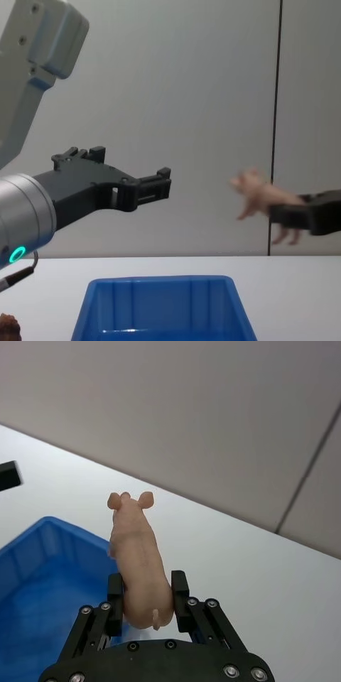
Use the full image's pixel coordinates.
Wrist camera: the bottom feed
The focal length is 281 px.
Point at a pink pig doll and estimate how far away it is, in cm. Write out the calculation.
Location: (135, 543)
Endpoints: (125, 492), (150, 627)
Apparent size = √((150 − 125)² + (627 − 492)²) = 137 px
Actual size ≈ 8.9 cm
Distance = focal length × actual size / apparent size = 281 × 8.9 / 137 = 18.3 cm
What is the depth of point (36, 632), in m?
0.33
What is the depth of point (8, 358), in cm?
63.7
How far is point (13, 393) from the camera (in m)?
0.69
